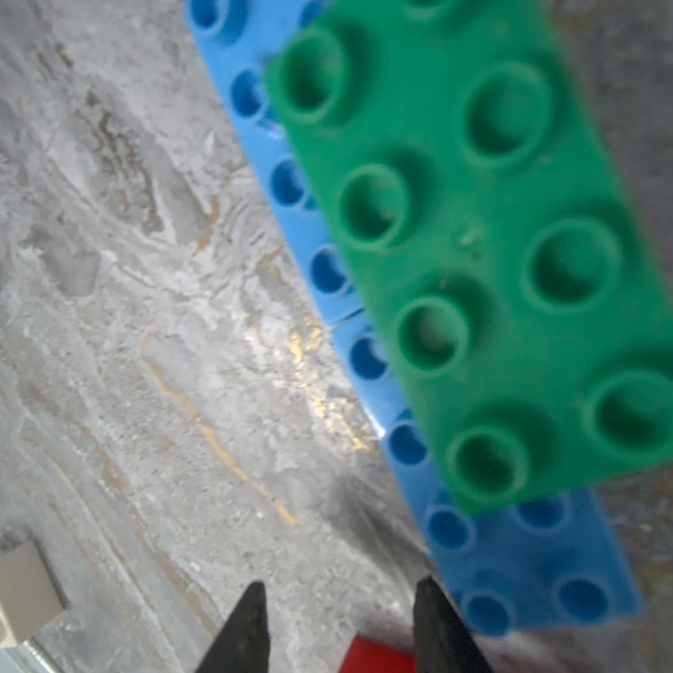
[request] If this scene were split into depth-ordered layers for compositing, would the layer for the blue brick at (241, 32) sit above the layer for the scattered lego at (7, 600)?
[reply] yes
[request] Is the scattered lego at (7, 600) closer to the image's right edge than to its left edge?
[reply] no
[request] To make space for a caption beside the blue brick at (241, 32), away from the scattered lego at (7, 600), should the image be padded on the right or left edge?
[reply] right
[request] Would the scattered lego at (7, 600) lead if the blue brick at (241, 32) and the scattered lego at (7, 600) got reeled in toward the camera together?
[reply] no
